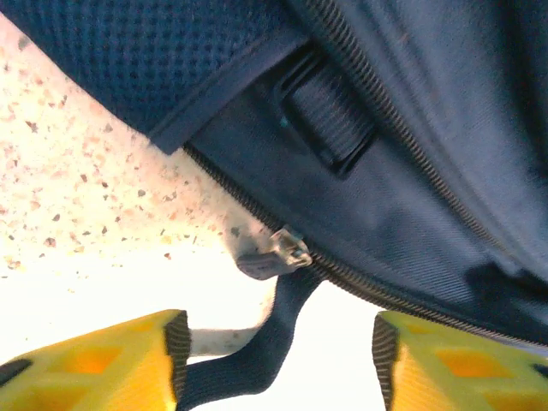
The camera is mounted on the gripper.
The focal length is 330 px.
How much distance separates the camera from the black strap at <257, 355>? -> Estimated at 134 mm.
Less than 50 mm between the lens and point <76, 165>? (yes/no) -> no
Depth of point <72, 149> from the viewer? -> Around 117 mm.
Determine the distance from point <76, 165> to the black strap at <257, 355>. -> Straight line: 100 mm.
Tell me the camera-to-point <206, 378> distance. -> Depth: 124 mm.
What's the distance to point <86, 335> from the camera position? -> About 73 mm from the camera.
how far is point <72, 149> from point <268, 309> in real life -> Estimated: 98 mm.
